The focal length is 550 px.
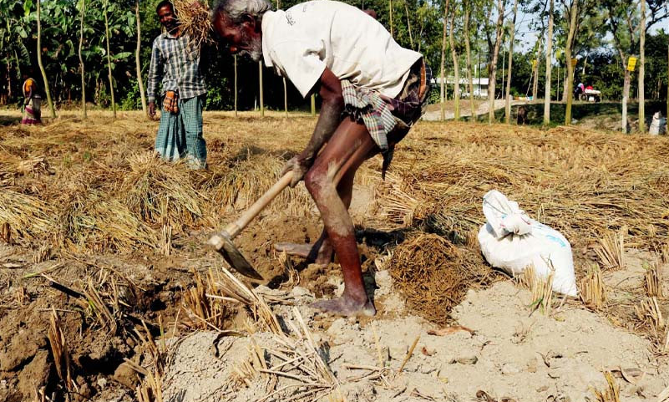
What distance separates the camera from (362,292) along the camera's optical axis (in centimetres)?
257

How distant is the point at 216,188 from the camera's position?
4.46 m

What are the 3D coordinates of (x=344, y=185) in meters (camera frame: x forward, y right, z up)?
(2.91, 0.05, 0.08)

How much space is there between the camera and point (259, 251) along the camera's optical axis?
3313mm

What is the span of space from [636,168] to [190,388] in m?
4.61

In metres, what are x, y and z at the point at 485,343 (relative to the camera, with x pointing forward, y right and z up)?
(2.36, 0.64, -0.60)

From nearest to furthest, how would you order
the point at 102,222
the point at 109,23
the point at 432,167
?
the point at 102,222
the point at 432,167
the point at 109,23

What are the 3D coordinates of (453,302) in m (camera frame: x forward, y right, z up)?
(2.69, 0.58, -0.49)

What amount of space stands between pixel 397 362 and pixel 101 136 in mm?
5811

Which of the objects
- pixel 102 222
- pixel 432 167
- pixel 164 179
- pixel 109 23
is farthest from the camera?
pixel 109 23

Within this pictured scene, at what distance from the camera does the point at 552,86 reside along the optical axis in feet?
214

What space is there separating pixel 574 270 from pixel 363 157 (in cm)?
136

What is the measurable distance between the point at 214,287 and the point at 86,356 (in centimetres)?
61

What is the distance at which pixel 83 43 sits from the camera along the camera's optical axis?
18.6 metres

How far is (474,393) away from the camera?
6.56 ft

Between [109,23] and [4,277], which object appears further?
[109,23]

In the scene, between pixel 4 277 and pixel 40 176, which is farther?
pixel 40 176

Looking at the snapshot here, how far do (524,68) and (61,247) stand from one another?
5982 centimetres

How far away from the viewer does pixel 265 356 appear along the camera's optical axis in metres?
2.20

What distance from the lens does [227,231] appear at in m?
2.50

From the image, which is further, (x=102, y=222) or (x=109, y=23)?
(x=109, y=23)

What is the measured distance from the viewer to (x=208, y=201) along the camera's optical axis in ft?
14.0

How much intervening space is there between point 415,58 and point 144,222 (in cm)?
221
